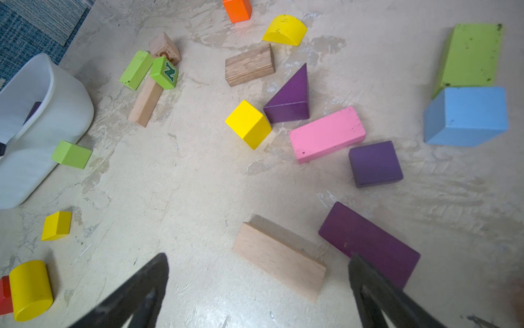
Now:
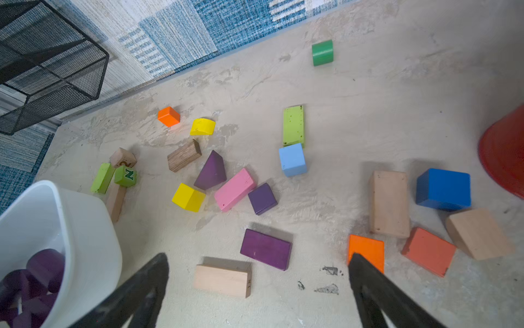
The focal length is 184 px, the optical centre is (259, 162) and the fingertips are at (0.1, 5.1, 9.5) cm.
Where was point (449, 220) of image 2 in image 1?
out of view
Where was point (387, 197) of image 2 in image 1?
out of view
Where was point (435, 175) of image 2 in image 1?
out of view
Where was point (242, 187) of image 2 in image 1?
[343, 136]
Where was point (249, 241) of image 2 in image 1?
[338, 222]
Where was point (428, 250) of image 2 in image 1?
out of view
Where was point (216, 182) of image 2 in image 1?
[292, 117]
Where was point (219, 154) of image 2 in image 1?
[306, 76]
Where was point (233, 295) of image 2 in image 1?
[289, 285]
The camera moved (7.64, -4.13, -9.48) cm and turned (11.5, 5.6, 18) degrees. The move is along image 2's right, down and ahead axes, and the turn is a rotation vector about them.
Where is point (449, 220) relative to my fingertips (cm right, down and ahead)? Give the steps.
In image 1: out of view, so can't triangulate
Depth by eye ≈ 17.6 cm
Right of the camera ≈ 18.3 cm
Down from the camera ≈ 5.2 cm
Offset = (right, down, depth) - fingertips = (18.3, 5.2, 17.6) - (0.1, 5.1, 9.5) = (18.2, 0.1, 8.1) cm
Would closing now pinch that exact spot? no
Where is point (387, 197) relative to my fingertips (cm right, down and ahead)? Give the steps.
In image 1: out of view, so can't triangulate
Depth by eye ≈ 18.7 cm
Right of the camera ≈ 13.0 cm
Down from the camera ≈ 3.3 cm
Offset = (right, down, depth) - fingertips = (13.0, 3.3, 18.7) - (0.1, 5.1, 9.5) = (12.9, -1.8, 9.2) cm
Would closing now pinch that exact spot? no
